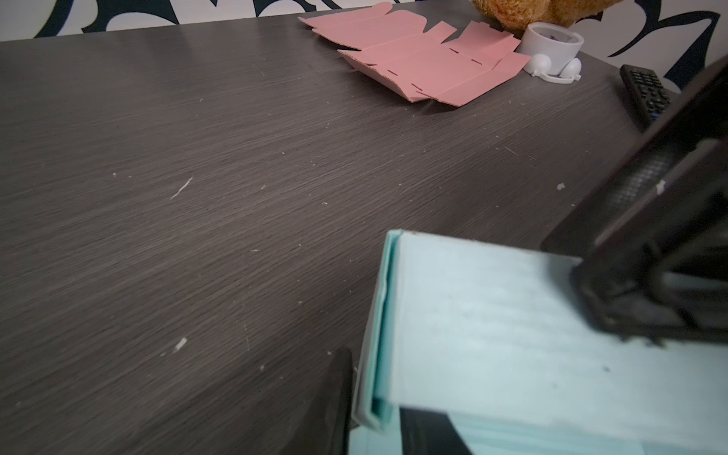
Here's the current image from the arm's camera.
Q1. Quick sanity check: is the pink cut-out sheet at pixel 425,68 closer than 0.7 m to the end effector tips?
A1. yep

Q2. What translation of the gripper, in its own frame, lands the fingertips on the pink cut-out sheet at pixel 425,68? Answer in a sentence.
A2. The hand-frame displacement from the fingertips to the pink cut-out sheet at pixel 425,68 is 0.081 m to the right, 0.101 m up and 0.355 m forward.

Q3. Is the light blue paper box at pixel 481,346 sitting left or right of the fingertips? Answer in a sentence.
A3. Aligning the TCP with the light blue paper box at pixel 481,346 requires a shift to the right.

